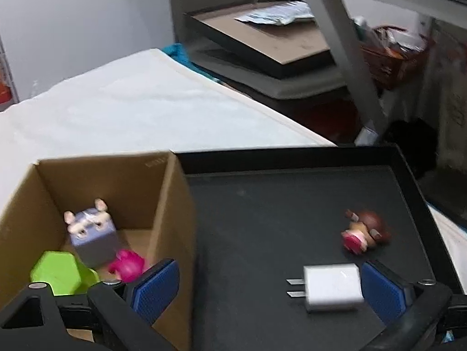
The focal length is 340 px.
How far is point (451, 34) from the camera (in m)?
0.64
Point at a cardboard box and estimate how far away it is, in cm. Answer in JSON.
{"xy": [146, 194], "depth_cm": 28.9}
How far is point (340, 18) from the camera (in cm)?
44.6
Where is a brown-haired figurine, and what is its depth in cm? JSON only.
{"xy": [367, 229], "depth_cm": 29.6}
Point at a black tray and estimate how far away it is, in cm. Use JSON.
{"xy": [271, 211], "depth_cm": 34.5}
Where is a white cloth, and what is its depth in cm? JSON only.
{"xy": [138, 103], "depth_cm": 53.7}
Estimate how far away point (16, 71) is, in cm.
115.8
